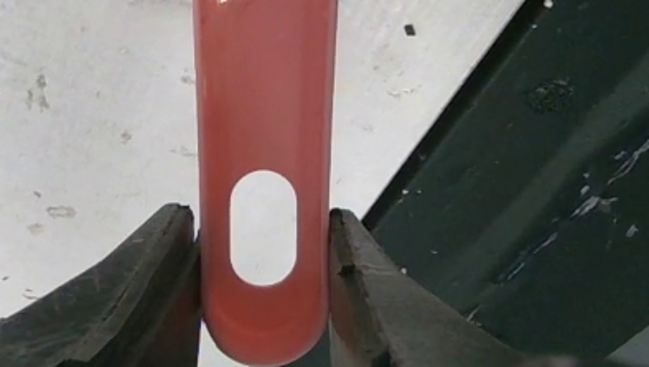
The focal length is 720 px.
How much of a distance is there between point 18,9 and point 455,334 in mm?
189

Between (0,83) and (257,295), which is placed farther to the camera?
(0,83)

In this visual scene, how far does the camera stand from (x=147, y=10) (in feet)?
0.71

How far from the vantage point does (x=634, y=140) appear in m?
0.25

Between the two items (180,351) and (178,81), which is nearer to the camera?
(180,351)

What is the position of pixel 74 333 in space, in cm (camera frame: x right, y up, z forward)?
(-2.8, -1.7, 8.1)

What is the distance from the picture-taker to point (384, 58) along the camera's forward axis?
0.750 ft

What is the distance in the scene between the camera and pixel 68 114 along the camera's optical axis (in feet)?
0.81

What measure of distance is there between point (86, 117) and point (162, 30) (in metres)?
0.05

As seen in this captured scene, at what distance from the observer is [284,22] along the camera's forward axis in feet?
0.39

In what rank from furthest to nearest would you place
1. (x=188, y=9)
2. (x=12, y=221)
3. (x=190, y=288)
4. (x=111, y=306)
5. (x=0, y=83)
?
(x=12, y=221), (x=0, y=83), (x=188, y=9), (x=190, y=288), (x=111, y=306)

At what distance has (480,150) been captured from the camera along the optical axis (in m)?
0.25

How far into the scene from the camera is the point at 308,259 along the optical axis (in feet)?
0.44

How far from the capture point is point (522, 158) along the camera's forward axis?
0.26m

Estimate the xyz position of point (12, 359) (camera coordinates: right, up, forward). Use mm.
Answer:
(-31, -17, 70)

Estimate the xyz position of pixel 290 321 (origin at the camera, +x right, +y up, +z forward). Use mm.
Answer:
(-7, -26, 135)

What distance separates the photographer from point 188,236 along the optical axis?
0.405 feet

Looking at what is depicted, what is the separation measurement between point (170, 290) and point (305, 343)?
4.3 centimetres

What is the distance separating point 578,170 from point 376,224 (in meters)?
0.08

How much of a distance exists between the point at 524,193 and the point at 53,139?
0.17 m

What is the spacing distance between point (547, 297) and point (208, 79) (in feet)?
0.74

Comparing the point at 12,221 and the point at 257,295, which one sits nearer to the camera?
the point at 257,295

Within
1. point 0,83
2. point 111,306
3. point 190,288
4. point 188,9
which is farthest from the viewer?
point 0,83
